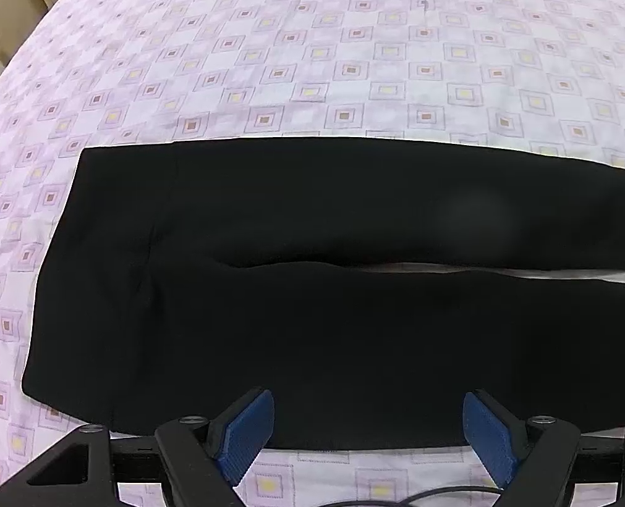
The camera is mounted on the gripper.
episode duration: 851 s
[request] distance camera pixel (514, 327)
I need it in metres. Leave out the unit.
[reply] 0.238
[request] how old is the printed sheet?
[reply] Can't tell its age from a photo.
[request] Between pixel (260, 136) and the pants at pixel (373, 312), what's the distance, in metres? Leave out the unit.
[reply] 0.176
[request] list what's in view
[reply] black pants, patterned sheet, gripper fingers, cable
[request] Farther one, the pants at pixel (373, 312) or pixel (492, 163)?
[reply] pixel (492, 163)
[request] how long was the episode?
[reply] 851 s
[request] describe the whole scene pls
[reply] A pair of black pants is laid out flat on a pale pink-purple sheet printed with small squares. The legs run off the right side of the frame. Two dark gripper fingers with blue pads reach in from the bottom, with a thin black cable between them.
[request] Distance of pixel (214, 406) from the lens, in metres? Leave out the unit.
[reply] 0.249
